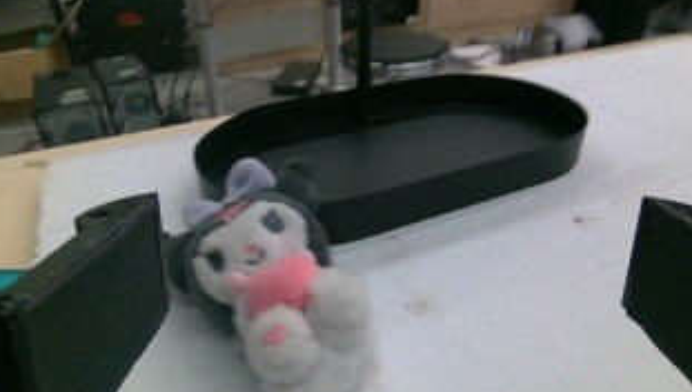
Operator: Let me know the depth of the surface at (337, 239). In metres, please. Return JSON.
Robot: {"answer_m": 0.278}
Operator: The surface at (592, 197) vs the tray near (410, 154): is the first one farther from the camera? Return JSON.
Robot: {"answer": false}
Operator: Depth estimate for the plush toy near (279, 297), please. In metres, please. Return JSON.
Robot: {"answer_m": 0.173}
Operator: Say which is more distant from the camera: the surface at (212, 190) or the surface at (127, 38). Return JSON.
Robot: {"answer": "surface at (127, 38)"}
